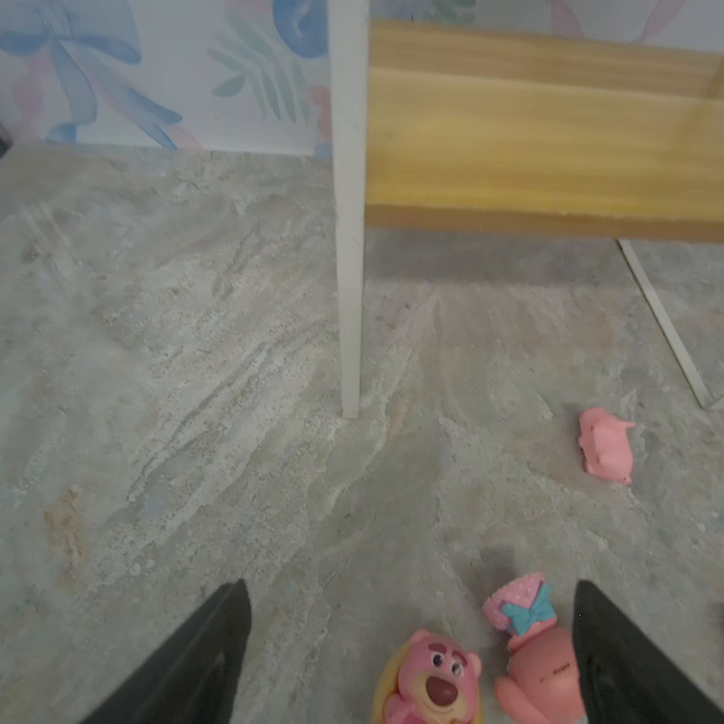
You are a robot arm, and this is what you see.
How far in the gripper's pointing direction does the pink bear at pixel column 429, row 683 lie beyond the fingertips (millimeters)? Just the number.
41
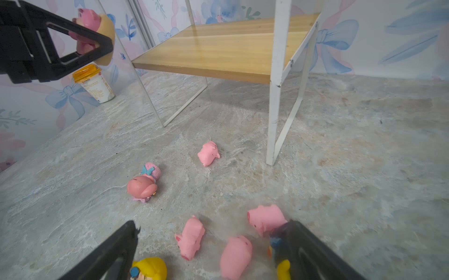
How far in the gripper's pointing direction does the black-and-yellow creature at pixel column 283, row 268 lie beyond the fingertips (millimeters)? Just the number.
27
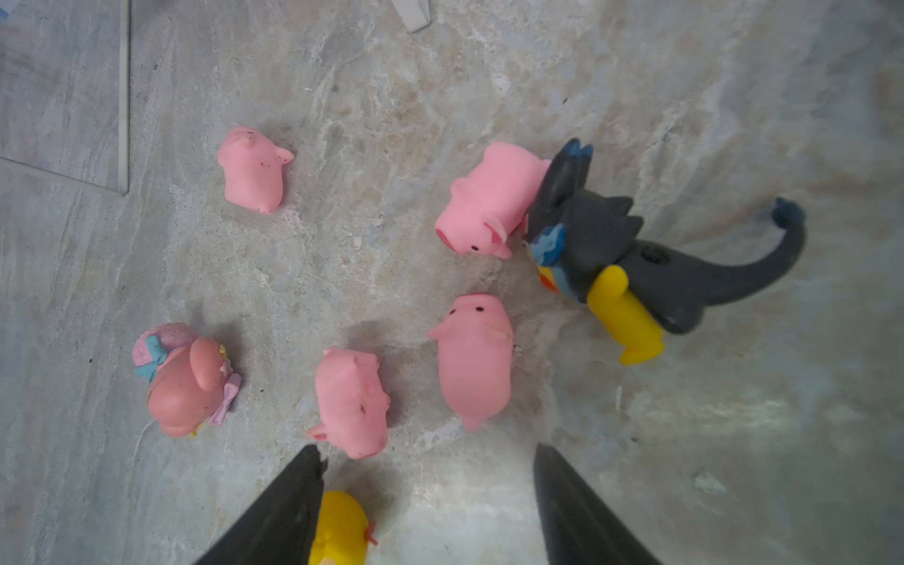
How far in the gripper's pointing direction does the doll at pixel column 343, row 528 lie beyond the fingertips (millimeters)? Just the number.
15
